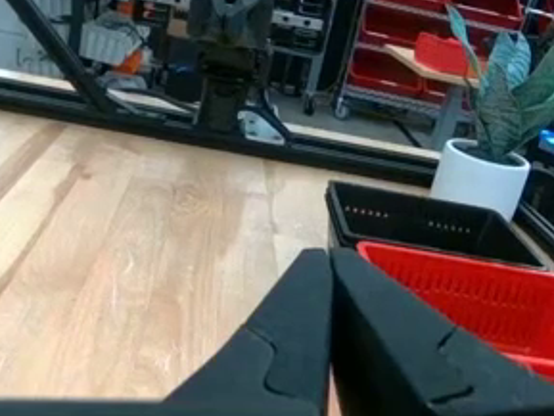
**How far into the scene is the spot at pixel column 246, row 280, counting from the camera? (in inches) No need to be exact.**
19

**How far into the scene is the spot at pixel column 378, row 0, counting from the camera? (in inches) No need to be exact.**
159

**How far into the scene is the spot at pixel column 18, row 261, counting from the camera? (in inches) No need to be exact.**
17

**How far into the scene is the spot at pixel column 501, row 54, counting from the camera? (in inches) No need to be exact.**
28

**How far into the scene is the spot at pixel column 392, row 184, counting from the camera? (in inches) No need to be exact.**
30

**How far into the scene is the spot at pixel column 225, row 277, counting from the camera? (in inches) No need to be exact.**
19

